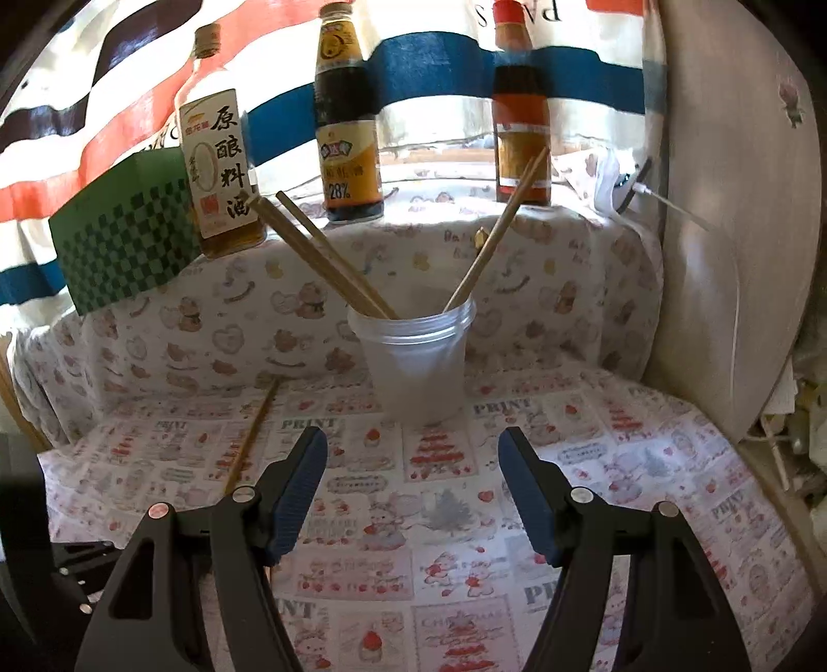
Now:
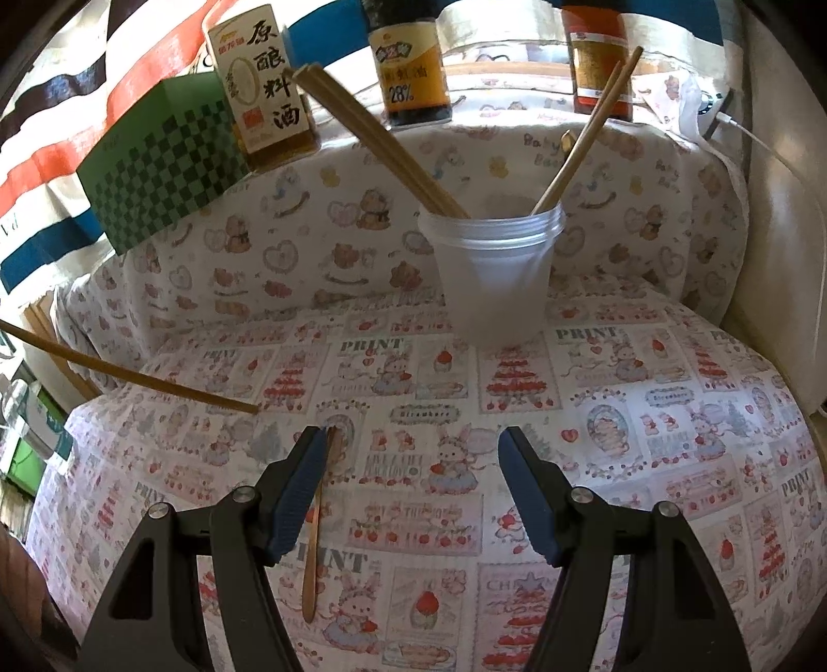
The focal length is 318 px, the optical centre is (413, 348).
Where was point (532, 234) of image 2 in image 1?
[443, 328]
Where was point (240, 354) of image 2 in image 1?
[190, 426]
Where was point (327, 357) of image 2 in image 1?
[270, 434]
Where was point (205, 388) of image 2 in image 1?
[160, 456]
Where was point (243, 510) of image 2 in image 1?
on the gripper
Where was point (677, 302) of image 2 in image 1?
[594, 366]
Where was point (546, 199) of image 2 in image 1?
[457, 296]
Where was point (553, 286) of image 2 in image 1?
[474, 364]
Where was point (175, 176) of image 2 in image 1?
[138, 251]
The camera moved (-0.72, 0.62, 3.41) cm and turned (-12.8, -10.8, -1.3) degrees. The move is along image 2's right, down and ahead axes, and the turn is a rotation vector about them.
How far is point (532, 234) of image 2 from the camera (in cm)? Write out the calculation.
In image 1: (443, 328)
Lens distortion: too large to triangulate
Depth ≈ 15.8 cm
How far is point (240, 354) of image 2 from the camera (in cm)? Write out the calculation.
In image 1: (190, 426)
Lens distortion: too large to triangulate
Depth ≈ 28.4 cm
